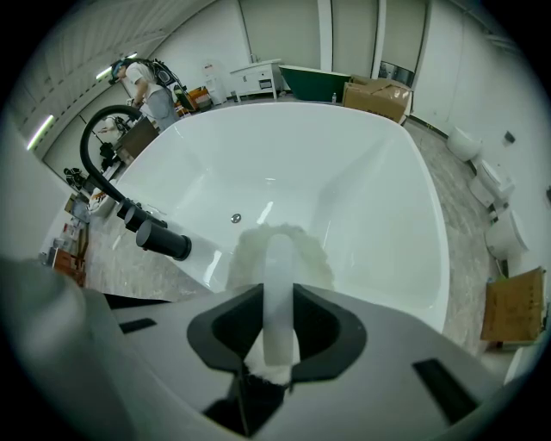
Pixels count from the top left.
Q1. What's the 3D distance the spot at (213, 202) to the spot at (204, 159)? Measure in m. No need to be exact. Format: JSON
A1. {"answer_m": 0.39}

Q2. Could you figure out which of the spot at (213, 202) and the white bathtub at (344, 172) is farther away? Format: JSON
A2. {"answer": "spot at (213, 202)"}

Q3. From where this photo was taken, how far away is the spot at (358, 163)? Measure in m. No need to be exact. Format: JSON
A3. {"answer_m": 0.54}

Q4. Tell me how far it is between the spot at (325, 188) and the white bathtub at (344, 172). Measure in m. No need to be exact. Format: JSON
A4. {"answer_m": 0.15}

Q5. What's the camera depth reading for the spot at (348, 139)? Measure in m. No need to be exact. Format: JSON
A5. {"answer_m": 0.50}

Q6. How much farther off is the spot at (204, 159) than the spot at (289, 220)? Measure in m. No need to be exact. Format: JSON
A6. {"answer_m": 0.17}

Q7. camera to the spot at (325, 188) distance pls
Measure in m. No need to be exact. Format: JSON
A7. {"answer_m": 0.74}

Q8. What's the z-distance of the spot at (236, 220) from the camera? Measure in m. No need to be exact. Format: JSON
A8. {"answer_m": 0.78}

